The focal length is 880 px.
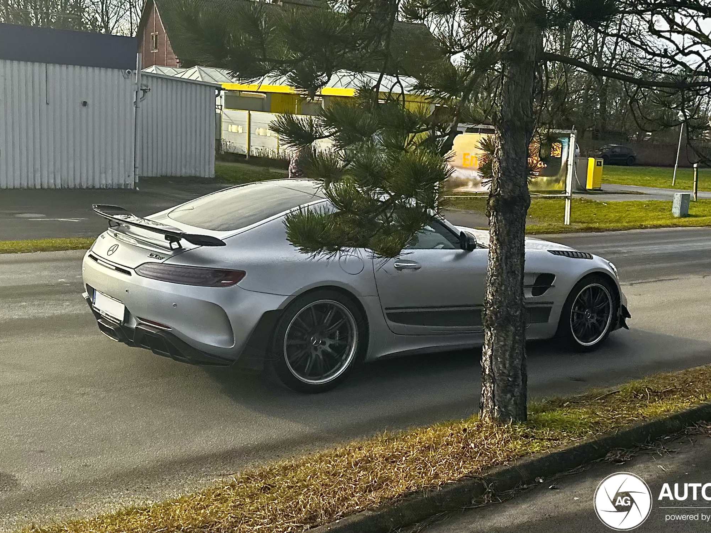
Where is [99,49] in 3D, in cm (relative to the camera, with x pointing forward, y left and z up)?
(2376, 693, 588)

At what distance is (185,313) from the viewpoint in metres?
5.62

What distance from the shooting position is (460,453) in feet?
15.3

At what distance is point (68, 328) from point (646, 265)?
9289 millimetres

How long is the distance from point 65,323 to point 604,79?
5016 mm

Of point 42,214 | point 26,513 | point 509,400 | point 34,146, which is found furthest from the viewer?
point 34,146

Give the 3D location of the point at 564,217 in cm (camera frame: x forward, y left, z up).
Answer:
(2166, -515, 120)

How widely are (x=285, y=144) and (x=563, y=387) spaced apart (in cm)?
336

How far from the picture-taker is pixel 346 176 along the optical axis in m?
4.22

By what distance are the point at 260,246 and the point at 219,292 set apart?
478 mm

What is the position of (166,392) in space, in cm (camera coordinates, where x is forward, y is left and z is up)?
(601, 129, -86)

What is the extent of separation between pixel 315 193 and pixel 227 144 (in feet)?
112

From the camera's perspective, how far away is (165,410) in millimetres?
5656

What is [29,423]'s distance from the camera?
528 centimetres

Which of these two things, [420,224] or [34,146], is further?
[34,146]

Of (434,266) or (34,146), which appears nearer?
(434,266)

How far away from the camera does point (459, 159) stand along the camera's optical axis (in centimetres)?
439

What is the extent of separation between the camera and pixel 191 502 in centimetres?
403

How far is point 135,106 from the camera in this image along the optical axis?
2434 centimetres

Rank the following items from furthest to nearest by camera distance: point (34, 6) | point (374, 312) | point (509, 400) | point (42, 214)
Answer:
point (34, 6) > point (42, 214) > point (374, 312) > point (509, 400)

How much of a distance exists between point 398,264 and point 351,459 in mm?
2105

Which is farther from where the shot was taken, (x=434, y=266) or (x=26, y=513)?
(x=434, y=266)

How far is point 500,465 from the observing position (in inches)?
181
